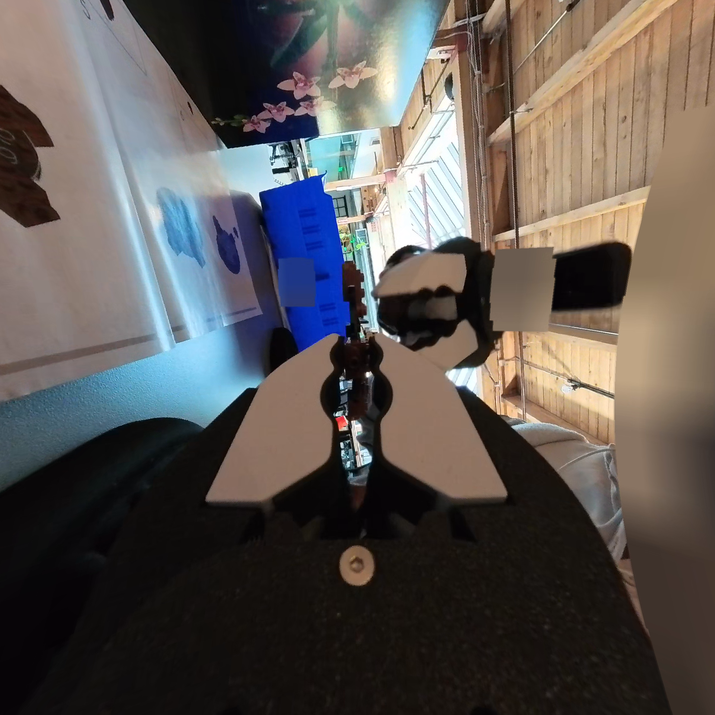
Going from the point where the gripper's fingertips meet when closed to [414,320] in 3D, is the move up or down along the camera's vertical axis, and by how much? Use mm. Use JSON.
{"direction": "up", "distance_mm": 20}

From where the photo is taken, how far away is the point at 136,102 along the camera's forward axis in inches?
6.00

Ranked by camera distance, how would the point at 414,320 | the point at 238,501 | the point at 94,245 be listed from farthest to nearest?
the point at 414,320, the point at 94,245, the point at 238,501

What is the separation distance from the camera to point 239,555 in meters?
0.051

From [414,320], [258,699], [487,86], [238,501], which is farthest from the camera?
[487,86]

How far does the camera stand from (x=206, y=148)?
25.7 centimetres

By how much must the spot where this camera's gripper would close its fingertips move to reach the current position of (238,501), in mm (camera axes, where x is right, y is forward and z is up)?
(-25, -80, -39)

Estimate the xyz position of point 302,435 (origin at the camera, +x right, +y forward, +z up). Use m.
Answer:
(-0.014, 0.079, -0.020)

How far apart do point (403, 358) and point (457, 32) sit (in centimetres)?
532.7

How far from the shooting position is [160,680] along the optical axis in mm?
39

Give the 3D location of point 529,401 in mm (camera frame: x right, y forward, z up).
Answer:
(2532, 4410, -649)

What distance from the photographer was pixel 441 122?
487.9 cm

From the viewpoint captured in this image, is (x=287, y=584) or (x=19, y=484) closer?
(x=287, y=584)

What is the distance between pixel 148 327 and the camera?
0.388 ft

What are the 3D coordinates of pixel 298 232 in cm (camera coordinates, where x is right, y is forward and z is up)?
(-8.8, 44.5, 18.5)

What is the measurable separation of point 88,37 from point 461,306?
9.49 inches

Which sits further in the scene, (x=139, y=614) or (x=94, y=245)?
(x=94, y=245)

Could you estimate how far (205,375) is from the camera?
0.573 feet

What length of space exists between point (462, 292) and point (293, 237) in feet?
1.000

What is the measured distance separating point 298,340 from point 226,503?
43.5 cm

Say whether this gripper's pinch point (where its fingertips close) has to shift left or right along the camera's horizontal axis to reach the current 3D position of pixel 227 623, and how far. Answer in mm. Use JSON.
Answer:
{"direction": "left", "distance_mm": 19}

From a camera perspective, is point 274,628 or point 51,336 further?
point 51,336

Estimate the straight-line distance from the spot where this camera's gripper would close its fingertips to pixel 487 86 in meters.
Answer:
5.221

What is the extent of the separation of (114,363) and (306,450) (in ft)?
0.241

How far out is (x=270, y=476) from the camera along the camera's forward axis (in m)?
0.069

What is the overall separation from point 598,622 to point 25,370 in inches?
5.00

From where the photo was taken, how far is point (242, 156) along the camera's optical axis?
408 millimetres
